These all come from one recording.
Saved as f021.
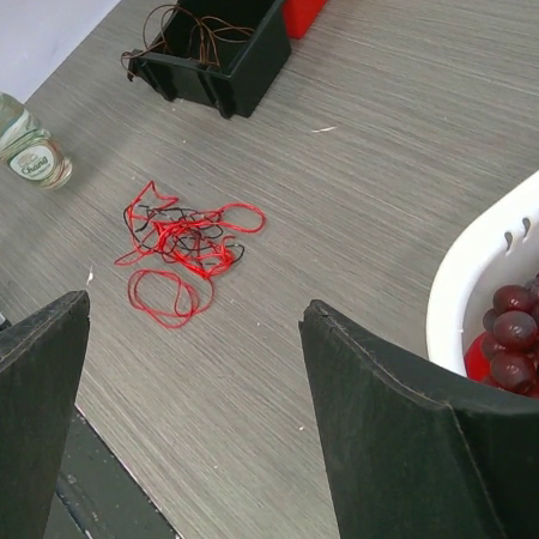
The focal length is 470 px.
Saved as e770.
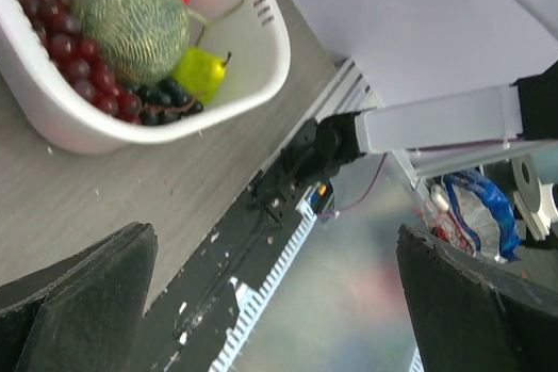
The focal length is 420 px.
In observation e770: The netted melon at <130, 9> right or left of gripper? left
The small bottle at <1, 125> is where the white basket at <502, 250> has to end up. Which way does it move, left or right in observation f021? left
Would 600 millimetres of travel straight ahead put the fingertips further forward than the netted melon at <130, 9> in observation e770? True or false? True
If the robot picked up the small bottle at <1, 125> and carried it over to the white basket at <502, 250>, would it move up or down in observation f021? down
